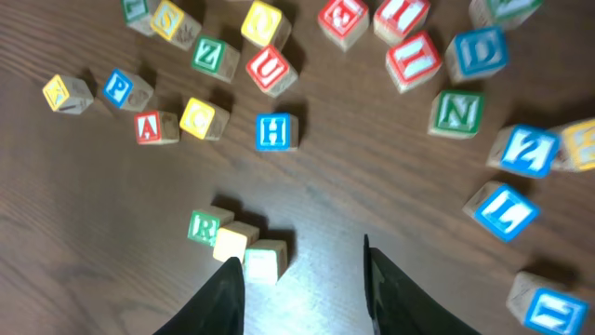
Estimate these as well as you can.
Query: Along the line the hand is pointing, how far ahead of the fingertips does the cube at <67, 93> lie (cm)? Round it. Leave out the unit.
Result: 25
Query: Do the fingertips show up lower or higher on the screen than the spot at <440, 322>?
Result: higher
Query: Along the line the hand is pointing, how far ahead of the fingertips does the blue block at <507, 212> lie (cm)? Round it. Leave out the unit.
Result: 11
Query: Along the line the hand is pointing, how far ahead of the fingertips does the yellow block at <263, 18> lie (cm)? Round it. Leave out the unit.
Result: 22
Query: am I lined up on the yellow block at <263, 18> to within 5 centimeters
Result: nope
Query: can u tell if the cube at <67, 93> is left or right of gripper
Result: left
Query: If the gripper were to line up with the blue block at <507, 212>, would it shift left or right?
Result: right
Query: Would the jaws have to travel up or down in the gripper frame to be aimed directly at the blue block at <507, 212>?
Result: down
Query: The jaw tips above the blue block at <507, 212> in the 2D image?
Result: nope
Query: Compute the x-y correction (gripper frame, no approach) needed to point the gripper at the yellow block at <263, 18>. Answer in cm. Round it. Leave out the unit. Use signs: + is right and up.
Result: [-3, 8]
